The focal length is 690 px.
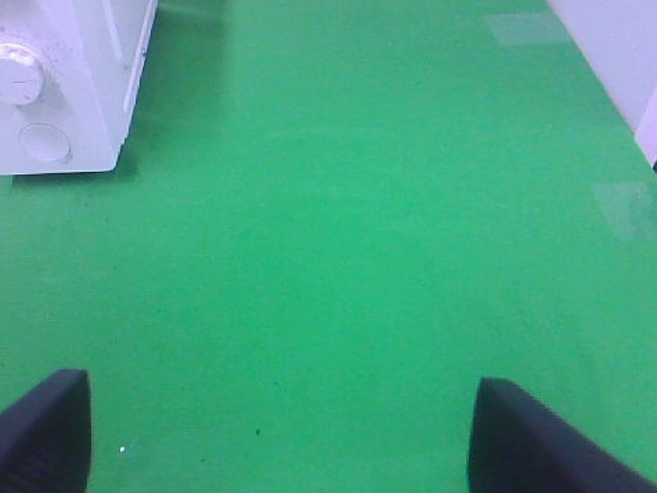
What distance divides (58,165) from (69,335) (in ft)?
0.466

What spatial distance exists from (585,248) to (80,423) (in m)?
0.441

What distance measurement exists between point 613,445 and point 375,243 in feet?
0.631

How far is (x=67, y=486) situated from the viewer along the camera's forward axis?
0.332 feet

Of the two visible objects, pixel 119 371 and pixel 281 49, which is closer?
pixel 119 371

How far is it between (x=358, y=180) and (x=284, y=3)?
275 millimetres

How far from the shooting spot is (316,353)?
0.430 meters

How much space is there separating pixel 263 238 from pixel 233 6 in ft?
1.072

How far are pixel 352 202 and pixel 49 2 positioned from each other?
0.802 feet

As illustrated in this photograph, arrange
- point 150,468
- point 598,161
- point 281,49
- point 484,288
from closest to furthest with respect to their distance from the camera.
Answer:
point 150,468, point 484,288, point 598,161, point 281,49

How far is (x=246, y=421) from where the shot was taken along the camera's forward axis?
0.398m

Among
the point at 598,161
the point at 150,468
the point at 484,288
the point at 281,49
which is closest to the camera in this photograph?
the point at 150,468

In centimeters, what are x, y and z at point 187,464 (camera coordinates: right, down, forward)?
(-7.8, 12.0, 38.1)

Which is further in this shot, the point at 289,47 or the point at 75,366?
the point at 289,47

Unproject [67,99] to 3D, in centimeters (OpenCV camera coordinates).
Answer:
(-17.9, -10.1, 46.5)

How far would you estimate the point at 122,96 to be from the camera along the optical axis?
536 mm

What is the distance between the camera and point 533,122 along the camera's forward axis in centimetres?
58.3

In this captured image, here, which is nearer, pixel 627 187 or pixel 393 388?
pixel 393 388

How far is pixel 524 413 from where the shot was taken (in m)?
0.110

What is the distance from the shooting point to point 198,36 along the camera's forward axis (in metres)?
0.670

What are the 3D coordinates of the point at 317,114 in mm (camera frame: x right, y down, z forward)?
(-10, -113, 590)

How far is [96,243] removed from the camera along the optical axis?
48.9 centimetres

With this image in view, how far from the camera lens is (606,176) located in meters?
0.540
